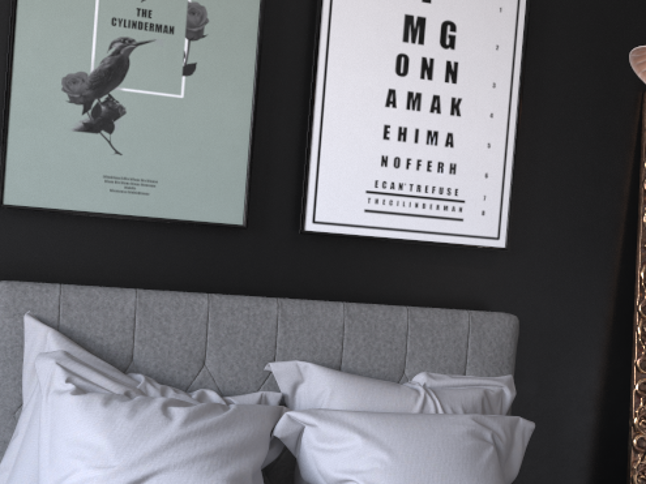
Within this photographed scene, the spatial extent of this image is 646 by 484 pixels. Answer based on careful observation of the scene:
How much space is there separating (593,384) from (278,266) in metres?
1.32

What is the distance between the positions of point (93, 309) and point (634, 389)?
2.00m

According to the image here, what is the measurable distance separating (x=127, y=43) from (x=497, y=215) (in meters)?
1.42

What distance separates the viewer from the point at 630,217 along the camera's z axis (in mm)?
4381

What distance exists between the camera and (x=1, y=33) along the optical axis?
3738 mm

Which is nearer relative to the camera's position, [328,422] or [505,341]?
[328,422]

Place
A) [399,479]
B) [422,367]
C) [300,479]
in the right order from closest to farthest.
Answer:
[399,479], [300,479], [422,367]

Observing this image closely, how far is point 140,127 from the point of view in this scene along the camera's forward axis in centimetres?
381

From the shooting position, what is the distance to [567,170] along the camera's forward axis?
430 centimetres

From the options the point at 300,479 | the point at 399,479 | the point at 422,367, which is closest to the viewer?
the point at 399,479

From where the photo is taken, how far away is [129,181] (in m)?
3.80

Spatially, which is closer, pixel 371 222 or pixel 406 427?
pixel 406 427

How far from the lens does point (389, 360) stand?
3934 millimetres

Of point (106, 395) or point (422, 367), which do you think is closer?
point (106, 395)

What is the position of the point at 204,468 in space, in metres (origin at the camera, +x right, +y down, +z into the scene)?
(-0.33, 0.63, 3.20)

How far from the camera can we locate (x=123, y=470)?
10.3ft

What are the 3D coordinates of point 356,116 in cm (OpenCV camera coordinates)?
(12, -43, 401)

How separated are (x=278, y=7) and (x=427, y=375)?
135 centimetres

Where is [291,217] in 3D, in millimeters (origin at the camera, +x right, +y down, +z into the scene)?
(-105, -84, 4010)

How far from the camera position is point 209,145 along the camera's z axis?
3.87 meters

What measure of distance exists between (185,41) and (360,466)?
1499 mm

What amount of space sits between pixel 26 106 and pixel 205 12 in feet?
2.12

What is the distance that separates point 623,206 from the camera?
14.3 feet
